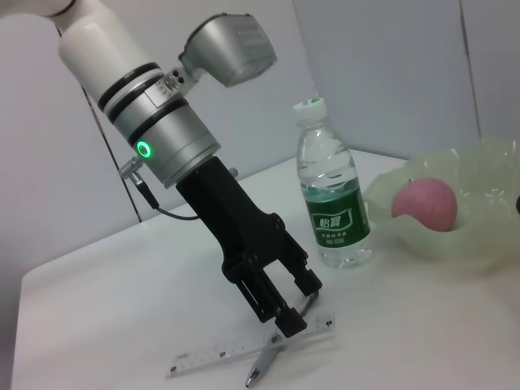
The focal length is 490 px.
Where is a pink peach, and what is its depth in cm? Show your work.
Pixel: (422, 204)
Edge pixels: (398, 192), (456, 211)
Size in the image = √((456 − 398)² + (211 − 192)²) = 61 px
Physical size ≈ 6.2 cm
Distance from the camera = focal length × physical size / size in the image = 490 × 6.2 / 61 = 49.8 cm
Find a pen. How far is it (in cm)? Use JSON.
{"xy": [272, 356], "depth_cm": 41.8}
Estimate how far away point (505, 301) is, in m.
0.409
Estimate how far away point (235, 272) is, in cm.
38.3
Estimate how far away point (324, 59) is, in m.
0.898
